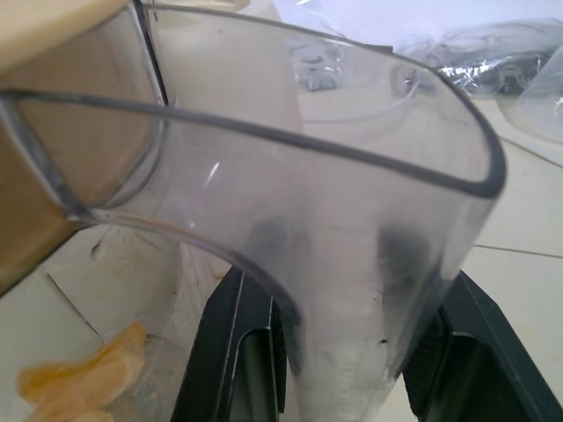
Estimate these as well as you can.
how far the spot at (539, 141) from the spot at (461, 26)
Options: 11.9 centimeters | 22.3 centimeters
22.3 centimeters
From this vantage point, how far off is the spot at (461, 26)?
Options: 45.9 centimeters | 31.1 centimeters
45.9 centimeters
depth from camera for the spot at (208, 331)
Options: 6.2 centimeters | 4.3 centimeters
6.2 centimeters
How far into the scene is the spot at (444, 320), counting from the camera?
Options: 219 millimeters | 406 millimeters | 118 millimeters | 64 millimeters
64 millimeters
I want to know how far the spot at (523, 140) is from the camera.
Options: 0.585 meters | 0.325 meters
0.325 meters
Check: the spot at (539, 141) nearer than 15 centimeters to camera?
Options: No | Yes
No
